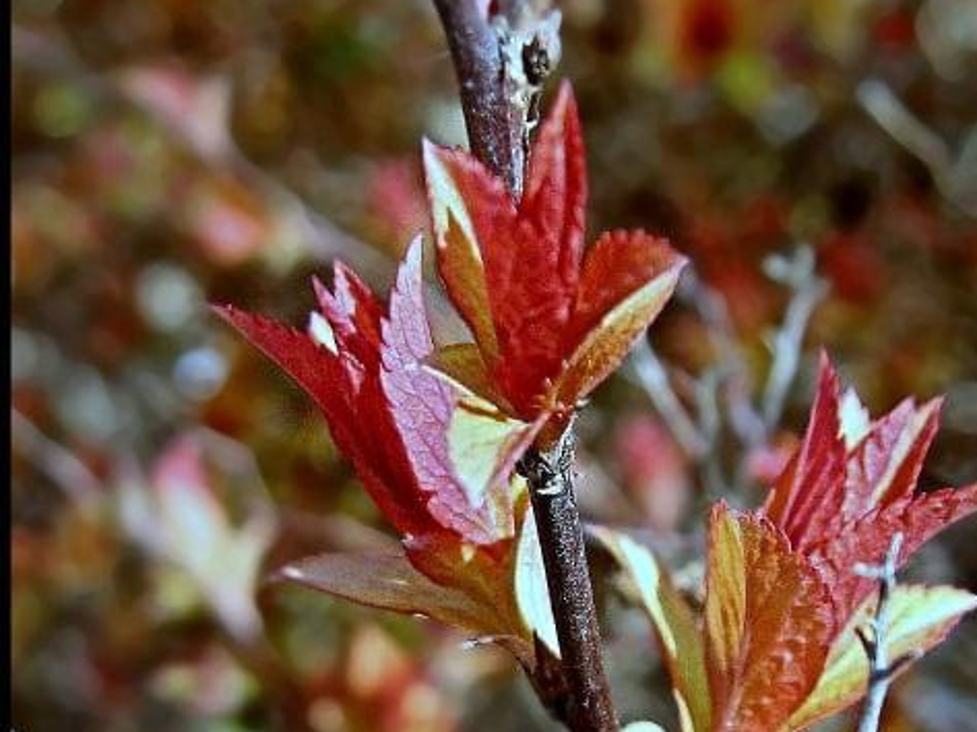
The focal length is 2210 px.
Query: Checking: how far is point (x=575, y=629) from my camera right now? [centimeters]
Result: Approximately 20.7 cm.
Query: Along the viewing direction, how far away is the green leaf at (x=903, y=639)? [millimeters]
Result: Approximately 218 mm.
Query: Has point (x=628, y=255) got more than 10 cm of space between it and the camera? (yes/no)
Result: Yes.
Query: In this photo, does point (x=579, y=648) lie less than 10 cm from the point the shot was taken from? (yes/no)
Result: No.
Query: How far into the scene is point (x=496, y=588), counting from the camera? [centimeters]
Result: Approximately 21.0 cm.
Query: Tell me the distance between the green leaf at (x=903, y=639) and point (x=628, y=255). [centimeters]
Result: Approximately 4.9 cm.
